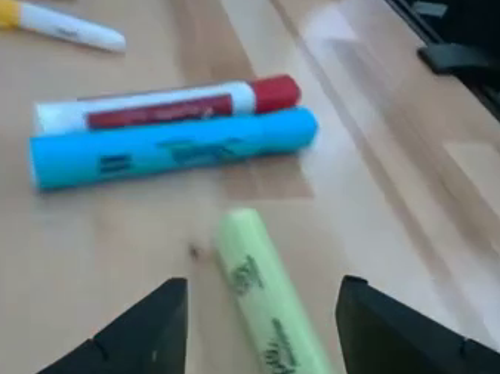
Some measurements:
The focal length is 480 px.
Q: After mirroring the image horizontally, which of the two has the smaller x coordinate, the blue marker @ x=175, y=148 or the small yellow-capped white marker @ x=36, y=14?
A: the blue marker
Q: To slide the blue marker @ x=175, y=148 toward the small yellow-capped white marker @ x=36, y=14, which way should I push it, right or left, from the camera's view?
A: left
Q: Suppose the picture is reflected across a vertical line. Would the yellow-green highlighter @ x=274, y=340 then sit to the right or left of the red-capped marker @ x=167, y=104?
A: left
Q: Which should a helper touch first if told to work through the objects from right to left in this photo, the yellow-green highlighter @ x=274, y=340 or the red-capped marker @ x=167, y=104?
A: the yellow-green highlighter
